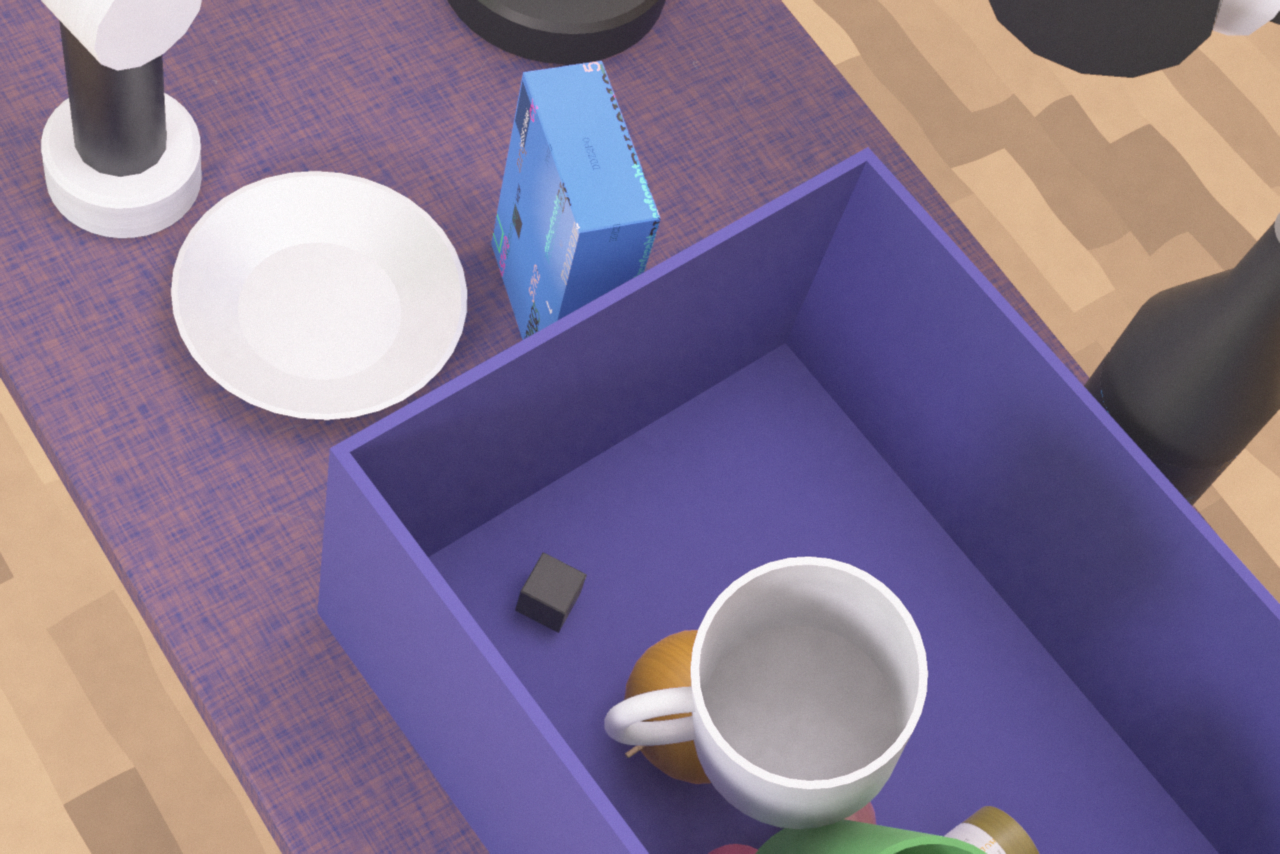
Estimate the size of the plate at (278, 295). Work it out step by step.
True size: about 14.9 cm
Edges: (172, 295), (466, 295)
Size in pixels = 466 - 172 = 294 px
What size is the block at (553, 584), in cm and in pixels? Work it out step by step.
True size: about 3.1 cm
Edges: (535, 620), (565, 563)
Size in pixels = sqrt((565 - 535)^2 + (620 - 563)^2) = 64 px
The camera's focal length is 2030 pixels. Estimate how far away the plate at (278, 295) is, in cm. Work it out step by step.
Depth = focal length * true size / size in pixels = 2030 * 14.9 / 294 = 102.9 cm
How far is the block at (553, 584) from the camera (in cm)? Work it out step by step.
Depth = focal length * true size / size in pixels = 2030 * 3.1 / 64 = 98.3 cm
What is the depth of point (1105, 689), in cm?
100.5
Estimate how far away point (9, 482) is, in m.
1.759
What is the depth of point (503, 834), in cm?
90.2
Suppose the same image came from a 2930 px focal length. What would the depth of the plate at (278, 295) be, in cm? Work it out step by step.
Depth = focal length * true size / size in pixels = 2930 * 14.9 / 294 = 148.5 cm
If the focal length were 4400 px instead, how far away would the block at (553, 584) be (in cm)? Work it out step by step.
Depth = focal length * true size / size in pixels = 4400 * 3.1 / 64 = 213.1 cm
